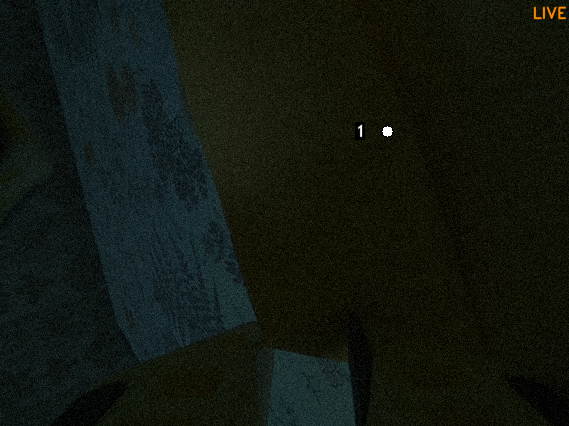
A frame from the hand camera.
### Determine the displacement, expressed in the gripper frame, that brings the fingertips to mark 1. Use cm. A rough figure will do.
right 1 cm, up 5 cm, forward 0 cm

